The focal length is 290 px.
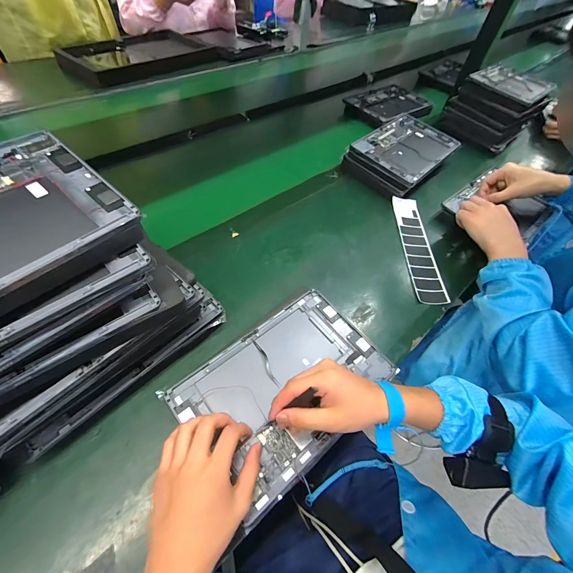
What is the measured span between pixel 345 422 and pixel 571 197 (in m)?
0.634

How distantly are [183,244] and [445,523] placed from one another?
60.0 centimetres

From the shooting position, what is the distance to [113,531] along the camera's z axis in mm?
293

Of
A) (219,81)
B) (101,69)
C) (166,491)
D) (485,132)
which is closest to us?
(166,491)

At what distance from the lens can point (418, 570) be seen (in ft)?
1.178

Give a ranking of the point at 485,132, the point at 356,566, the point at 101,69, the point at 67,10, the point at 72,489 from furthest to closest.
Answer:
the point at 101,69
the point at 67,10
the point at 485,132
the point at 356,566
the point at 72,489

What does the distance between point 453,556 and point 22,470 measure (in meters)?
0.530

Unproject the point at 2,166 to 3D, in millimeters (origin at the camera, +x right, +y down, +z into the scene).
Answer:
(-271, -114, 271)

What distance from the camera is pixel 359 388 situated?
305 millimetres

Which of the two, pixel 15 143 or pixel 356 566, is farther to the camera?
pixel 356 566

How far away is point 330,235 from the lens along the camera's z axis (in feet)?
1.847

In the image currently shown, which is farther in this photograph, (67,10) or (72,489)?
(67,10)

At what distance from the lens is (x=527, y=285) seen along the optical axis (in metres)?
0.404

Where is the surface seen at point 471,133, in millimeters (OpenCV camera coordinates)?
(494, -407, 761)

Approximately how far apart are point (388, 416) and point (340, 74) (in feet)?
7.732

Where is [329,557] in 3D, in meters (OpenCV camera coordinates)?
(0.062, 0.390, 0.411)

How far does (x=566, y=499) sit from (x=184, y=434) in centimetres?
36.5

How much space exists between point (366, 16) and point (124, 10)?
1.002 meters

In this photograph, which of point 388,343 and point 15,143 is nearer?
point 15,143

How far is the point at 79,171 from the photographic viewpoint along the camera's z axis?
0.287 m

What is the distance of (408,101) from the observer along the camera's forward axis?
87.0cm

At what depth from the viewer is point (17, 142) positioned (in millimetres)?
290

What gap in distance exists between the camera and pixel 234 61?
1.024 meters
